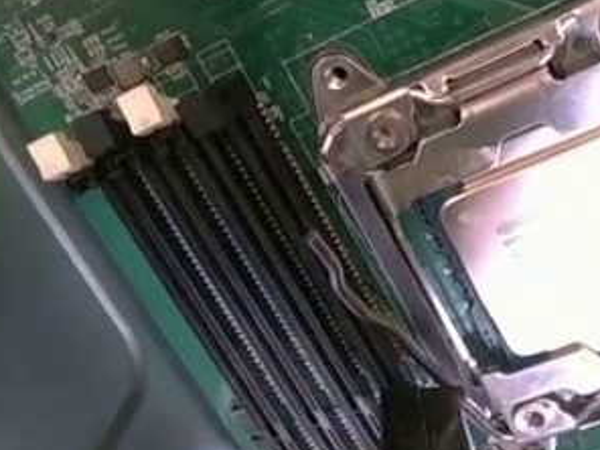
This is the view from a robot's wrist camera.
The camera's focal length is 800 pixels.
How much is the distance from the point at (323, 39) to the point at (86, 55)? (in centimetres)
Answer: 4.8cm.
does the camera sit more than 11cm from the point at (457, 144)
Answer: Yes.
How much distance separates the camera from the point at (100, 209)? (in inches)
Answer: 6.7in.
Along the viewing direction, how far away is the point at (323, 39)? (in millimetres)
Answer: 148mm.
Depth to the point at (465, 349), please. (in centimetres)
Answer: 16.7cm.
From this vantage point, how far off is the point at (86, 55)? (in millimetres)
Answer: 158mm.
